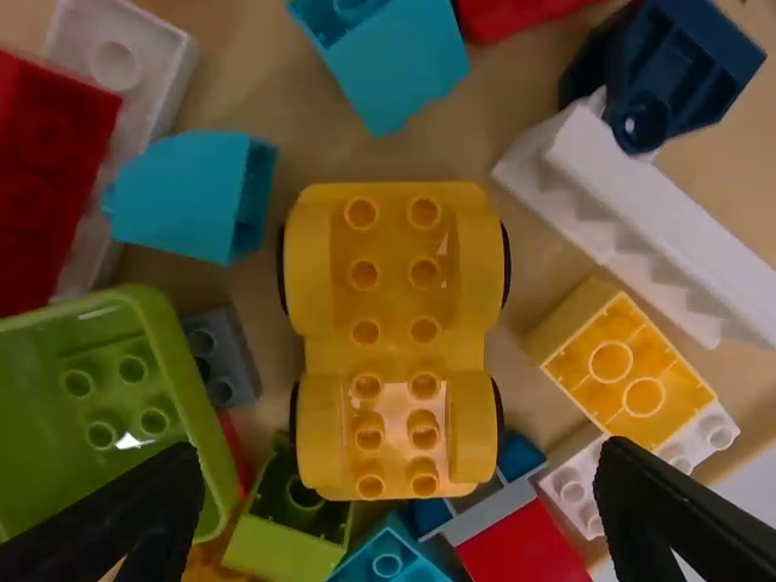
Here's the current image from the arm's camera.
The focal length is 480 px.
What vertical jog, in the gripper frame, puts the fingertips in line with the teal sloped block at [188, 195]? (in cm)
Up 4.4 centimeters
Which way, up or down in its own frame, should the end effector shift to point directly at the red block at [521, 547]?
Down
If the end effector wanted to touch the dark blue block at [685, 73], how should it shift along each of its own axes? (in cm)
Right 7.0 centimeters; up 7.1 centimeters; forward 5.6 centimeters
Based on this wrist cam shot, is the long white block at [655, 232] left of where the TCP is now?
No
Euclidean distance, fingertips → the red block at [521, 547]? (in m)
0.083 meters
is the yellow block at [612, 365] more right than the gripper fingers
Yes
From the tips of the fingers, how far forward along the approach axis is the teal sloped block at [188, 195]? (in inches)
1.7 inches
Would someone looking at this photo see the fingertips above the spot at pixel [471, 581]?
Yes
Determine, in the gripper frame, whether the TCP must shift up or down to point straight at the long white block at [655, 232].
Up
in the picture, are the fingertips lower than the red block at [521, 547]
No
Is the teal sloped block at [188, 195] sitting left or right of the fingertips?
Left
